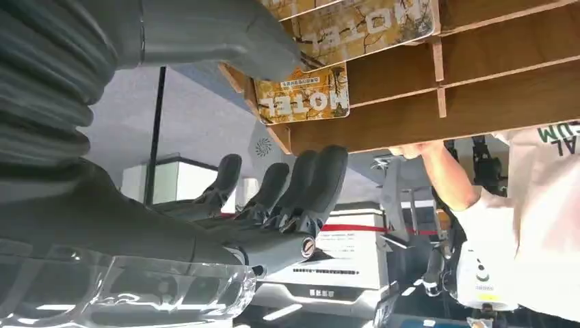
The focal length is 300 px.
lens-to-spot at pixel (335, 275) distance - 540.0 cm
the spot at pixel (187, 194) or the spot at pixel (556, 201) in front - The spot at pixel (556, 201)
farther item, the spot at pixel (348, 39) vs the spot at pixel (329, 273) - The spot at pixel (329, 273)
